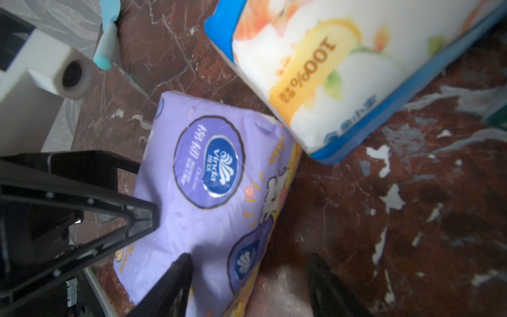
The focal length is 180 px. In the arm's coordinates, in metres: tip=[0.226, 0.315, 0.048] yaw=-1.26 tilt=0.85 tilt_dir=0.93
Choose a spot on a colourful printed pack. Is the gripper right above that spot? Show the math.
Colourful printed pack: pixel (219, 165)
Going straight down, the gripper lands at: (248, 261)
Error right in the picture ≈ -0.004 m
Error up in the picture ≈ 0.045 m
Picture right, in the arm's axes = (cos(yaw), sin(yaw)) = (cos(-1.26), sin(-1.26)) = (0.306, -0.952)
Picture up, in the arm's axes = (-sin(yaw), cos(yaw)) = (0.952, 0.306)
Move = error right * picture right + error up * picture up = -0.004 * (0.306, -0.952) + 0.045 * (0.952, 0.306) = (0.042, 0.018) m
New position = tip + move = (0.226, 0.315) + (0.042, 0.018) = (0.268, 0.333) m
Length of the move = sqrt(0.042^2 + 0.018^2) = 0.046 m
Lined up (within 0.02 m)? 0.046 >= 0.02, so no
